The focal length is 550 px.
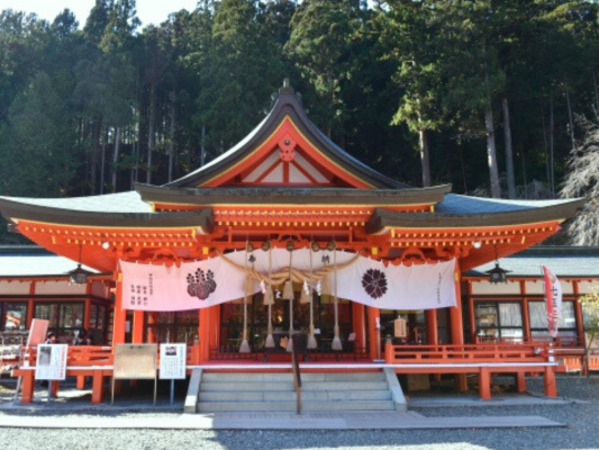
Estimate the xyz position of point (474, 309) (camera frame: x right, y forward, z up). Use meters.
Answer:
(5.57, 17.54, -2.70)

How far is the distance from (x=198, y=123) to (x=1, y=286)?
17025mm

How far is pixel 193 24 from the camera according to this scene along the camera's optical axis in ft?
140

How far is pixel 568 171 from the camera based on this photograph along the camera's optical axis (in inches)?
1269

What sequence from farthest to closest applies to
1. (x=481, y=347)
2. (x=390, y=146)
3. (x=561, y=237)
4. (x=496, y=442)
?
(x=390, y=146)
(x=561, y=237)
(x=481, y=347)
(x=496, y=442)

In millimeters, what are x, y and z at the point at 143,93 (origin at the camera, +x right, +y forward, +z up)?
(-11378, 39648, 9536)

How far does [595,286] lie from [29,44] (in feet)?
129

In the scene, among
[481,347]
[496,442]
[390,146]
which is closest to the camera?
[496,442]

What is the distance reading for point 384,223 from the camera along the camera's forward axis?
11177 millimetres

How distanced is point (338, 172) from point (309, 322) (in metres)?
3.64

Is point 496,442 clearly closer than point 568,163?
Yes

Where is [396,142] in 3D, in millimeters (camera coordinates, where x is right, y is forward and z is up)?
(6509, 37102, 5569)

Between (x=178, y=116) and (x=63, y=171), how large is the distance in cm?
980

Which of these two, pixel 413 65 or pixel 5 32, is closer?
pixel 413 65

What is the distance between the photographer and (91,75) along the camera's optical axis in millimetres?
35686

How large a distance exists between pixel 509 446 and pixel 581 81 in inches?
1148

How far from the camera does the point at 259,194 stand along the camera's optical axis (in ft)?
37.1

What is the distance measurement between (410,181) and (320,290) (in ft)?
84.7

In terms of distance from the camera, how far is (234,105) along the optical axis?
30719mm

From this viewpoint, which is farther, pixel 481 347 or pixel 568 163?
pixel 568 163

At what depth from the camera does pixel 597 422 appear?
9.00m

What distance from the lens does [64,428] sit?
8.38 m

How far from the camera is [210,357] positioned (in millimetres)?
12487
